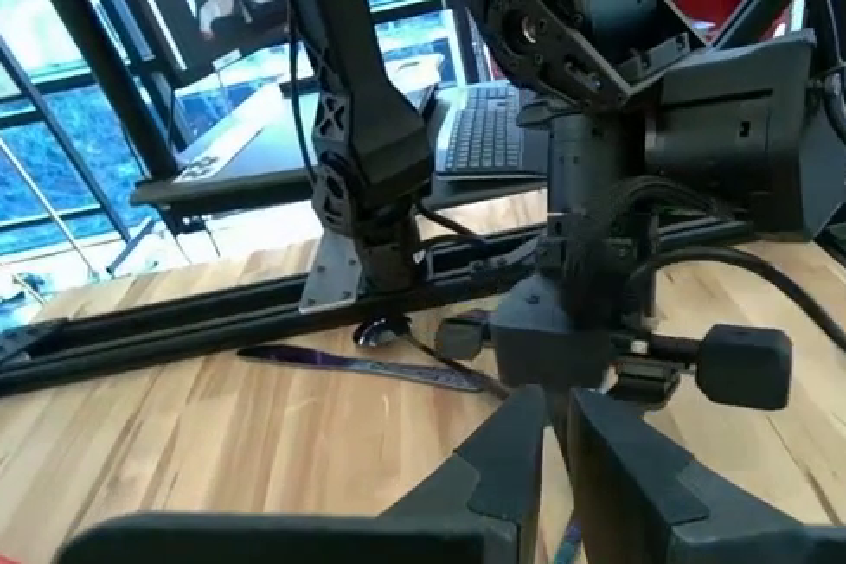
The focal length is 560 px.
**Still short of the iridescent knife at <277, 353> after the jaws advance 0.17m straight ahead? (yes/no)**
Yes.

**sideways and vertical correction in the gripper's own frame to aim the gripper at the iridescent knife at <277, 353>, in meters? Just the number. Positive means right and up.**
-0.201, -0.134

